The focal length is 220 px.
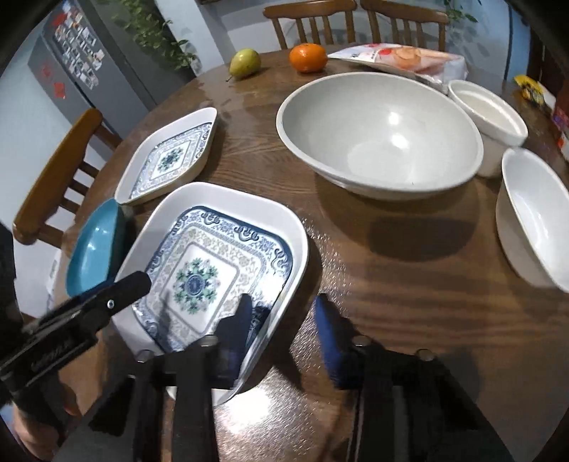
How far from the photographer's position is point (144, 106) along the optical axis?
0.810 meters

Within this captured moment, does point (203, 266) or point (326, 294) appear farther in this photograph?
point (203, 266)

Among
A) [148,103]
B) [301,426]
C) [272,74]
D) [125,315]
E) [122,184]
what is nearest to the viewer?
[301,426]

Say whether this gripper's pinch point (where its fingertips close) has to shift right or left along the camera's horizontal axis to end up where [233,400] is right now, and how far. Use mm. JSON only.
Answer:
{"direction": "left", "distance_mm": 32}

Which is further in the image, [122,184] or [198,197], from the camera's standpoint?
[122,184]

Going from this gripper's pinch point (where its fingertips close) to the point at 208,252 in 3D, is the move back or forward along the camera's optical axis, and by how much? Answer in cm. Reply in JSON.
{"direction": "forward", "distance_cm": 3.2}

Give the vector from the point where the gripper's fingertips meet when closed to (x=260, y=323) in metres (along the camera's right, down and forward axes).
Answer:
(-0.015, 0.014, 0.000)

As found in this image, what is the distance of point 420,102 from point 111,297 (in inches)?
10.79

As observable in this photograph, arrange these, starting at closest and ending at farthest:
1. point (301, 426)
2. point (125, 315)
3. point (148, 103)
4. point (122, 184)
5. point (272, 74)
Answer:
point (301, 426), point (125, 315), point (122, 184), point (272, 74), point (148, 103)

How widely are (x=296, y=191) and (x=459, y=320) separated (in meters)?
0.152

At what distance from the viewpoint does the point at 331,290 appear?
130mm

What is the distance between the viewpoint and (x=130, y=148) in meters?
0.333

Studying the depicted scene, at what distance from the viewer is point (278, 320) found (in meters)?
0.112

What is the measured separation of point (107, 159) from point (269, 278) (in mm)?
1906

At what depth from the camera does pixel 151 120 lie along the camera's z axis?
370mm

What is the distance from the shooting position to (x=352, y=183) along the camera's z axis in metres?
0.096

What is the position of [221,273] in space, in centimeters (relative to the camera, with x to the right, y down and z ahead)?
(-4.3, 2.1, 15.1)

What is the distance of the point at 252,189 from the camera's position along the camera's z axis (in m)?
0.182

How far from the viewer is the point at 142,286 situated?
0.134m

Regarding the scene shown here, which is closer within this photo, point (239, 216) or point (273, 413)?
point (273, 413)

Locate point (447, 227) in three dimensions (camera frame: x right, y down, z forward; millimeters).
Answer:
(118, -11, 124)

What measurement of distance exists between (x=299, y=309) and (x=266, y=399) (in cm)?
6.2

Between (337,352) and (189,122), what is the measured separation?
0.327 metres

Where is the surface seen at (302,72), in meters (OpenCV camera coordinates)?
(0.032, -0.283, 0.282)

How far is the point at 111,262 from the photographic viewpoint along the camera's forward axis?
0.530ft

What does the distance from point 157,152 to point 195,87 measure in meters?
0.259

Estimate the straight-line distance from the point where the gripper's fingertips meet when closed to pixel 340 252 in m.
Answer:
0.048
